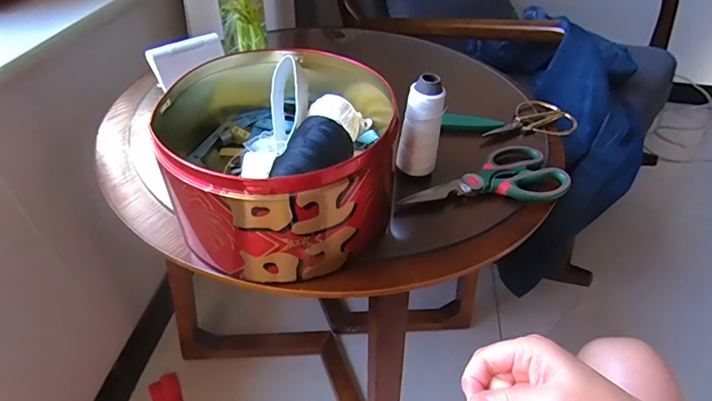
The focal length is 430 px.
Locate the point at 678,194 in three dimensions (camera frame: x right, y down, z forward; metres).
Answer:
(1.038, -0.020, 1.398)

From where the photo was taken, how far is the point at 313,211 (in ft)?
1.05

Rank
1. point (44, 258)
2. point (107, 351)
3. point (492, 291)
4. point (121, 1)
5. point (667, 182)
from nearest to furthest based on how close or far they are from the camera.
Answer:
point (44, 258)
point (121, 1)
point (107, 351)
point (492, 291)
point (667, 182)

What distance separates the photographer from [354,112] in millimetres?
446

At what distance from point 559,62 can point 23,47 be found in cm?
80.5

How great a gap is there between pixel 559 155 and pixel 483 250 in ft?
0.70

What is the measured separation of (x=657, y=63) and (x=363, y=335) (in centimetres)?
109.8

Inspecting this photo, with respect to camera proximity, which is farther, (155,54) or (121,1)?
(121,1)

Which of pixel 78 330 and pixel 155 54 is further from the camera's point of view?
pixel 78 330

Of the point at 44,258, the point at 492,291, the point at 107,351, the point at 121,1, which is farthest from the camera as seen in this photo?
the point at 492,291

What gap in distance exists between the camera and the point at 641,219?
4.254ft

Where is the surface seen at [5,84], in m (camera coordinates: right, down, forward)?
(-0.449, -0.148, 0.556)

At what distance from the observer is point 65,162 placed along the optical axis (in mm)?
690

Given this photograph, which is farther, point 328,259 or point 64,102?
point 64,102

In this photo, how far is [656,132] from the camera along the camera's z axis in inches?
67.98

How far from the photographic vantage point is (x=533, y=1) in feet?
4.61

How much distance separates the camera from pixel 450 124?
0.56 metres

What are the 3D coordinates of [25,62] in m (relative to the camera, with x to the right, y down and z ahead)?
(-0.445, -0.186, 0.584)

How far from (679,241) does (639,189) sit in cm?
19.1

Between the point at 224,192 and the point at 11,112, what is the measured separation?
462 millimetres

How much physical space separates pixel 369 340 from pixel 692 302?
908mm

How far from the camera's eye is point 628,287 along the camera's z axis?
1188mm

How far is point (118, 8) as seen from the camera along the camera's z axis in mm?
712
